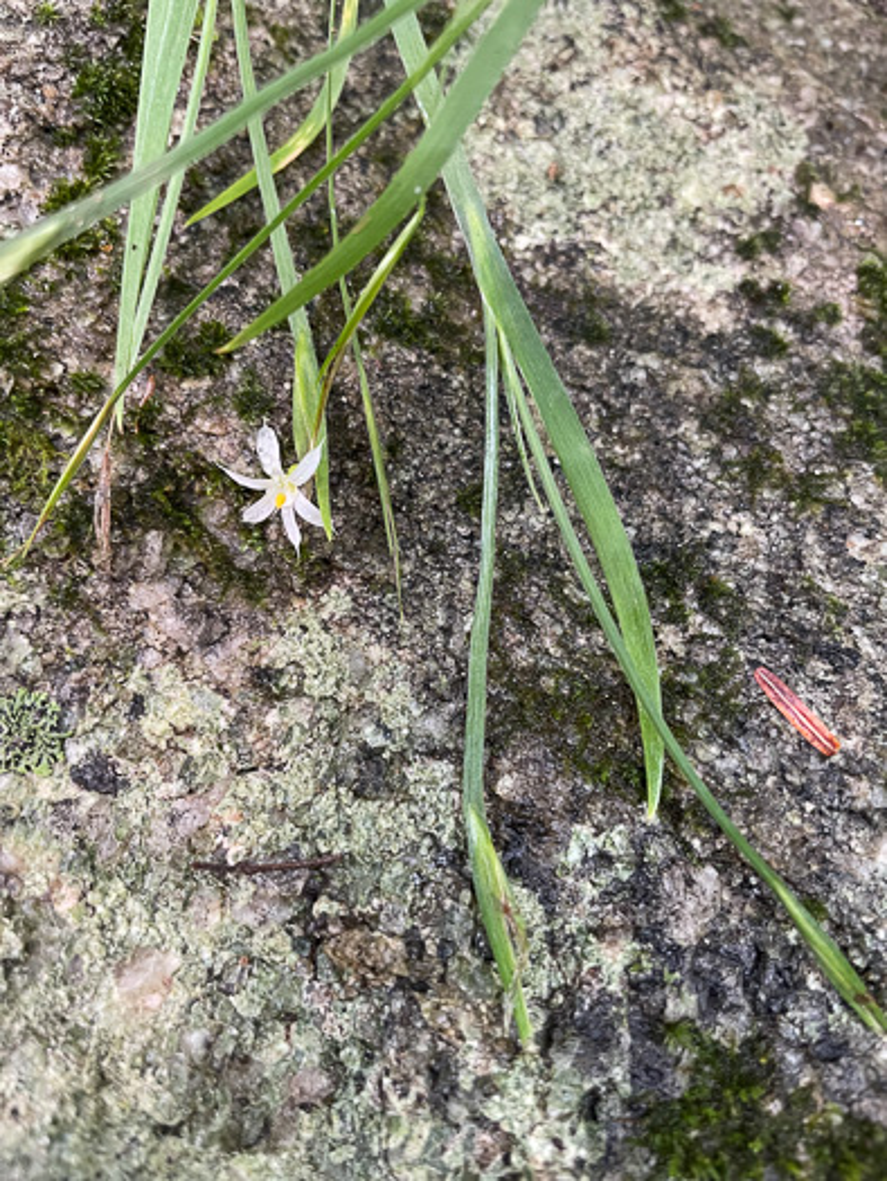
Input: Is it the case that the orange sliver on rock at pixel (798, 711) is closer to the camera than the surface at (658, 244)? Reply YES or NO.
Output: YES
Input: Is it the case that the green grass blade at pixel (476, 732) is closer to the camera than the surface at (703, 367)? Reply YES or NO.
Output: YES
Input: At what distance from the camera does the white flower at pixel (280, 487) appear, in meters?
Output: about 0.184 m
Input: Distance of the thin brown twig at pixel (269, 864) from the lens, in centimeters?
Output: about 17.4 cm
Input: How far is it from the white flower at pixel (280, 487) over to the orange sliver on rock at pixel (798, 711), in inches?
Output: about 2.6 in
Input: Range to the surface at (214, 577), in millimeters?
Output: about 185 mm
